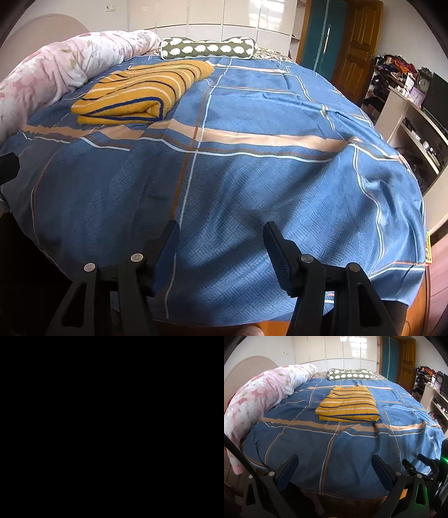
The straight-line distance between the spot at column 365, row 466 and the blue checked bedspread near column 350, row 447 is 0.059 meters.
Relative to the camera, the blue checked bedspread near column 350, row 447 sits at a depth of 0.204 meters.
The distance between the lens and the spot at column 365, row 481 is 0.154 meters.
